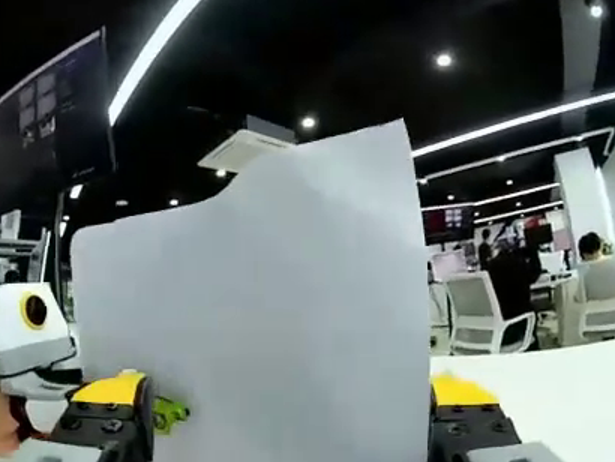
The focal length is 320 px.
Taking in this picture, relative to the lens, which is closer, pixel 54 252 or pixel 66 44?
pixel 54 252

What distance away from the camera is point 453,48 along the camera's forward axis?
235.4 centimetres

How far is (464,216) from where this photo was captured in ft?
8.960

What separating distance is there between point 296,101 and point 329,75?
0.520 metres

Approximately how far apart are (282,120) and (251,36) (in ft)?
4.466

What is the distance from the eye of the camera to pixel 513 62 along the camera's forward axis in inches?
93.99

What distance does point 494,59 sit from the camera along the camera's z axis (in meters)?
2.404

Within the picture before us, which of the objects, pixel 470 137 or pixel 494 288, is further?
pixel 470 137

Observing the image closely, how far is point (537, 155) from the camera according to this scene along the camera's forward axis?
4.477 meters

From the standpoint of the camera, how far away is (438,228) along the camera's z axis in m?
2.745

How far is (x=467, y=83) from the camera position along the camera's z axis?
9.400 ft

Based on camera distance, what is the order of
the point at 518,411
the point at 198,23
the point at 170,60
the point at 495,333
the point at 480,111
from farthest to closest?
1. the point at 480,111
2. the point at 170,60
3. the point at 198,23
4. the point at 495,333
5. the point at 518,411

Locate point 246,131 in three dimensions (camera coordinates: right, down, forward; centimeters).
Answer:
(-58.5, -98.2, 295.1)

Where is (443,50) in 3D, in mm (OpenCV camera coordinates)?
(1292, -1677, 2399)

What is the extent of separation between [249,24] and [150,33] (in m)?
0.820

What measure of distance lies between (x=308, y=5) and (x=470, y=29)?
4.665 feet

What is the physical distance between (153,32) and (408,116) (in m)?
2.995

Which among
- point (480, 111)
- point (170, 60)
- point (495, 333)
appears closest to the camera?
point (495, 333)

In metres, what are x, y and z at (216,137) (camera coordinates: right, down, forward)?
(-1.025, -1.081, 3.402)

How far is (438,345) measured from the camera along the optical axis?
3596 mm

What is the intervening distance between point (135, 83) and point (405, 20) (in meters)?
2.199

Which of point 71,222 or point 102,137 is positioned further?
point 71,222

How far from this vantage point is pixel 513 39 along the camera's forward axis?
6.814 feet
